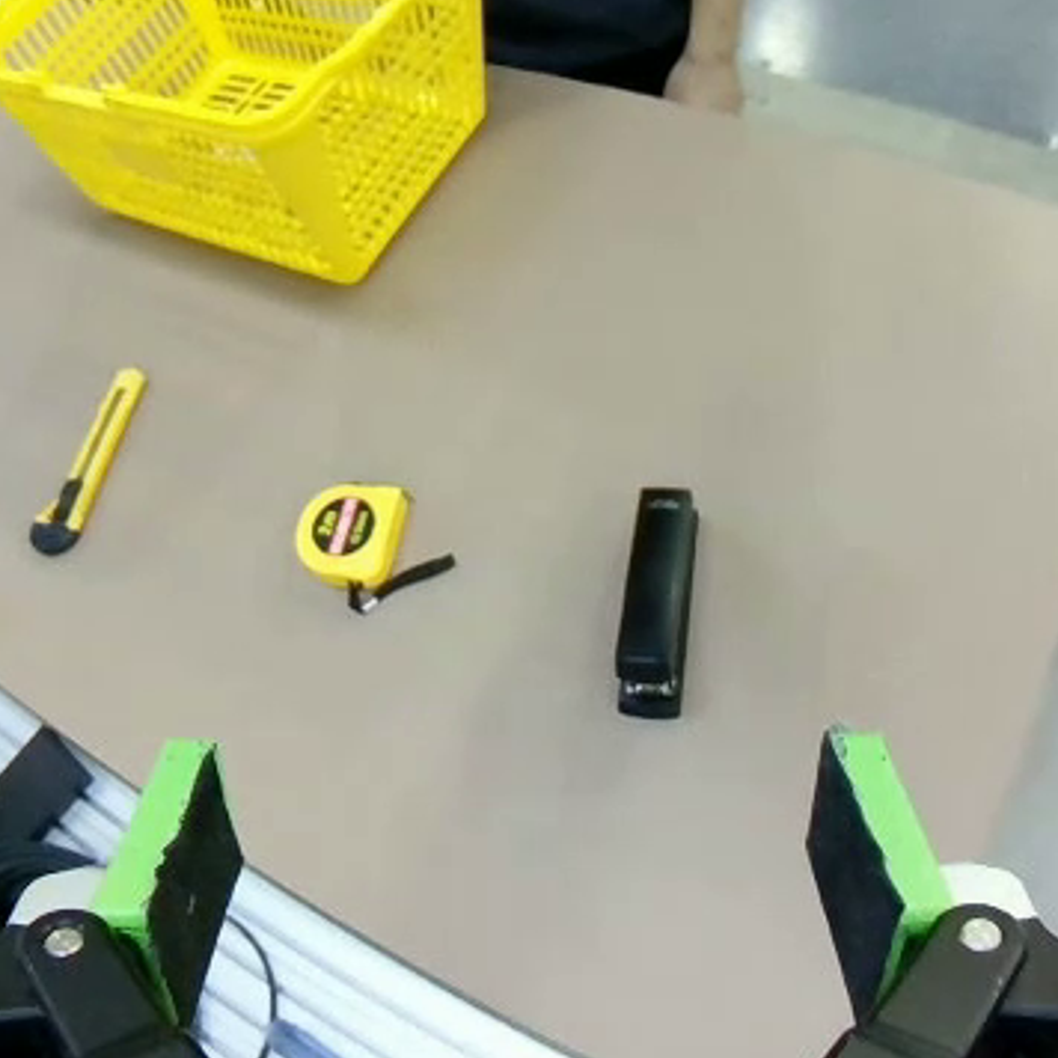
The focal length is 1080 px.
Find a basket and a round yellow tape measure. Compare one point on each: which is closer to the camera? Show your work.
Basket: at (245, 54), depth ≈ 89.4 cm
Round yellow tape measure: at (349, 536), depth ≈ 61.2 cm
Comparison: 61.2 < 89.4
Answer: round yellow tape measure
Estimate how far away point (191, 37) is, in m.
0.87
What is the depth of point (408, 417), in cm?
67.0
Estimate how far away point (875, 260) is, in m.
0.67
